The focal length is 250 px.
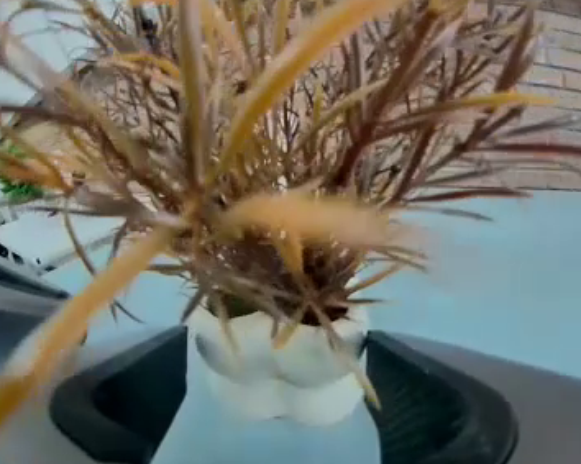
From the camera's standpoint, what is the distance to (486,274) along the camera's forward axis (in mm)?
236

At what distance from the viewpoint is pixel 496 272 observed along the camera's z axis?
0.235 metres

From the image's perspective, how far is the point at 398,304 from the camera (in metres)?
0.218

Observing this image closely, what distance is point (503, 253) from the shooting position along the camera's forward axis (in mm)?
269

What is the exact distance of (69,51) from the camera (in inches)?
26.69

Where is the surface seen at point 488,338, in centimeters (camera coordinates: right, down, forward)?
(15.5, 8.5, 16.1)

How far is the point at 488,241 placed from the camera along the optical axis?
0.303 meters

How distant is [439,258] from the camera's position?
0.283 meters

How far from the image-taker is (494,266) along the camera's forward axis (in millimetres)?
247

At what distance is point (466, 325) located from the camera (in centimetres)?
17.8
